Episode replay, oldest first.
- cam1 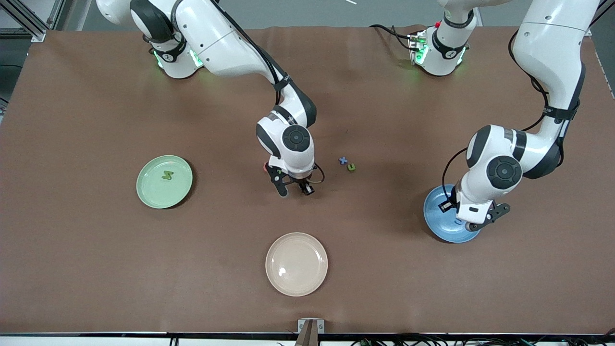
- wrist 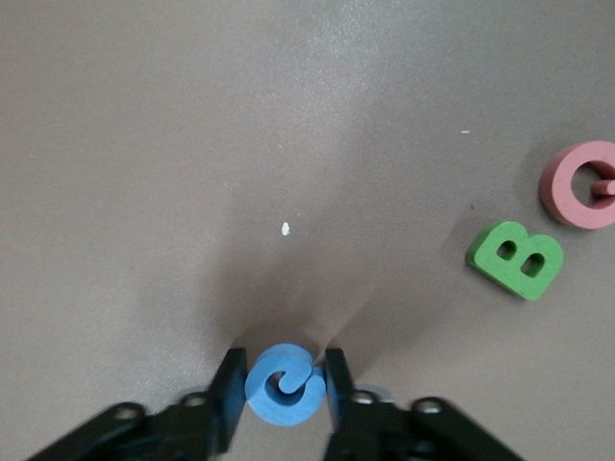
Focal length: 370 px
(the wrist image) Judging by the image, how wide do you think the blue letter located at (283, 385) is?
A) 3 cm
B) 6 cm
A
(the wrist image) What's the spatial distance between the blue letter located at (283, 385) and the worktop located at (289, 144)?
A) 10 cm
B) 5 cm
A
